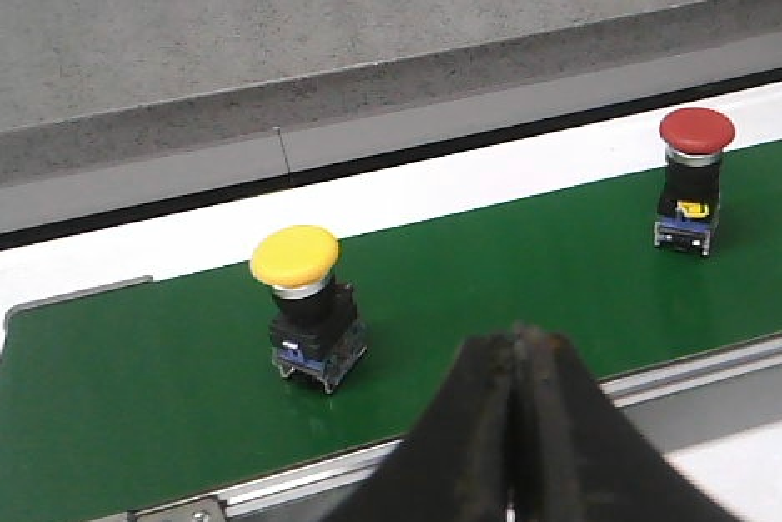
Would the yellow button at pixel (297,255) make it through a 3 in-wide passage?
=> Yes
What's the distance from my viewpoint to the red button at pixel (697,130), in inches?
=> 16.2 in, roughly.
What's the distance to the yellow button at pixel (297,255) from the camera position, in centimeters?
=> It's about 35.8 cm away.
